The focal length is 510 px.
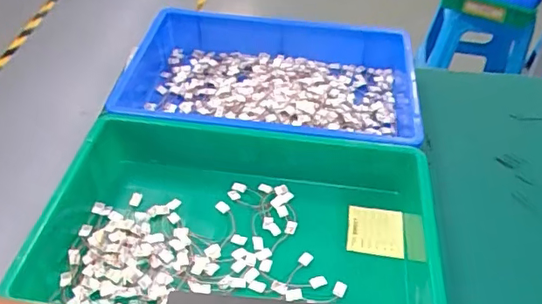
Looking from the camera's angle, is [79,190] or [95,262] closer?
[95,262]

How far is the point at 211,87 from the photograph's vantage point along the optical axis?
0.812 metres

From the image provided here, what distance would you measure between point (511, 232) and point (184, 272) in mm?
737

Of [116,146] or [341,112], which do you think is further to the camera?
[341,112]

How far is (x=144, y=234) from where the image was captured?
2.038ft

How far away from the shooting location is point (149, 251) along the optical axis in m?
0.605

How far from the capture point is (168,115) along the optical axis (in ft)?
2.220

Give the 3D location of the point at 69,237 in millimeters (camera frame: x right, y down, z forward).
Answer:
(-245, 104, 615)

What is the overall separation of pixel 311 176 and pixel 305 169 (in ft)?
0.046

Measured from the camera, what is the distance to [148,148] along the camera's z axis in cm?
68.5

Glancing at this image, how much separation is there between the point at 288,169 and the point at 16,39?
180.1 cm

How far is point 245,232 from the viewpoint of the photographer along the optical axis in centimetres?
63.1

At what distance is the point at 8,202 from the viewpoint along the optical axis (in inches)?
73.73

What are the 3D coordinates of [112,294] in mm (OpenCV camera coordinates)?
(-177, 160, 565)

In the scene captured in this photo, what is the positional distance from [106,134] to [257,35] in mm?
305

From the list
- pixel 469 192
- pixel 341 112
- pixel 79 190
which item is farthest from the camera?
pixel 469 192

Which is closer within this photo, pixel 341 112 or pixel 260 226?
pixel 260 226

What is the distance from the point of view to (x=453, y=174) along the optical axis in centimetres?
99.1

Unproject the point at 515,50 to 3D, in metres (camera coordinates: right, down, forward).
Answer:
(0.980, -0.409, 2.028)

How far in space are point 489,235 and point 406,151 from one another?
52.2 cm

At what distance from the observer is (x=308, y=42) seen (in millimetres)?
844

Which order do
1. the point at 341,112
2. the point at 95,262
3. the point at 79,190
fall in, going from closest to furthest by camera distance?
the point at 95,262, the point at 79,190, the point at 341,112

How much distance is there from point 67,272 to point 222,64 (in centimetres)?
42.3
